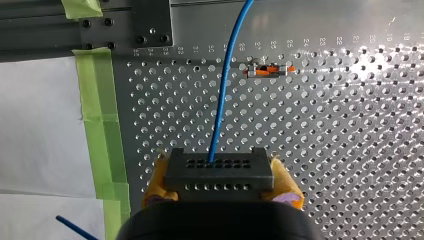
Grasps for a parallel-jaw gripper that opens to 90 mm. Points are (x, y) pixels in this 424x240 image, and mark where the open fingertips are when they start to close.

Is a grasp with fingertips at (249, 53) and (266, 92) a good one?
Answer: Yes

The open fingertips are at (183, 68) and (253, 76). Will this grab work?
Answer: No

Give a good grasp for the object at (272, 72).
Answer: [[262, 89], [263, 52]]

